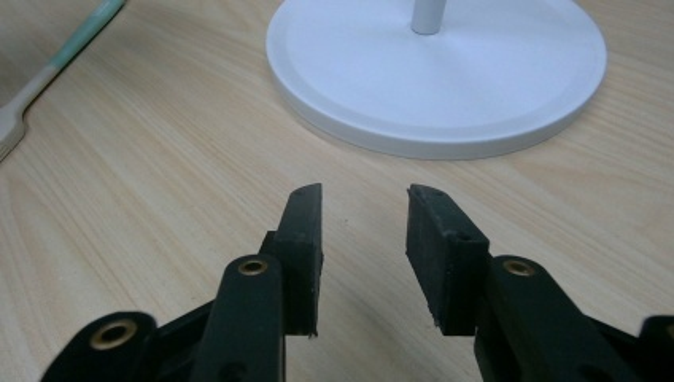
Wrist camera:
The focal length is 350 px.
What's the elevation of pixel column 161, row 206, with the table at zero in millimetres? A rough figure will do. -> It's 0 mm up.
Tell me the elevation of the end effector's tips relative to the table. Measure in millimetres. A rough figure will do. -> The drop is 39 mm.
